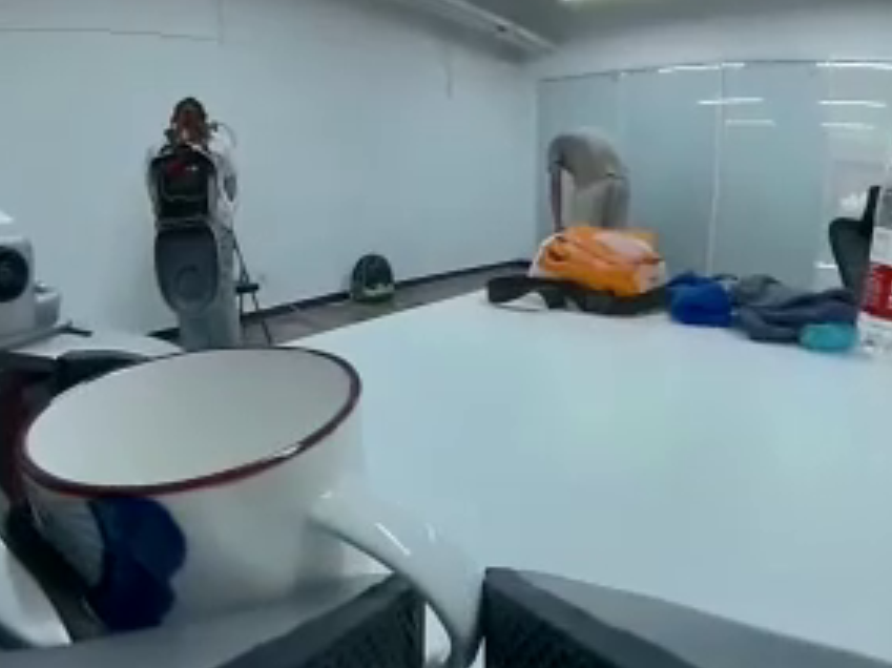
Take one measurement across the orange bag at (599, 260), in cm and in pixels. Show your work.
Actual size ≈ 16.1 cm
Opposite edges: (538, 256), (664, 266)
Apparent size = sqrt((664 - 538)^2 + (266 - 256)^2) = 126 px
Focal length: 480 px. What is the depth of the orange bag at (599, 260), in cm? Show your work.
Depth = focal length * actual size / apparent size = 480 * 16.1 / 126 = 61.3 cm
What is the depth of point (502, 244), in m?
6.075
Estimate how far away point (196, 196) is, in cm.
218.0
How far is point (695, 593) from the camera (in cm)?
17.3
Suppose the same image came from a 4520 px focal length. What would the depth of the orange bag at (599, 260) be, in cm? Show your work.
Depth = focal length * actual size / apparent size = 4520 * 16.1 / 126 = 577.6 cm
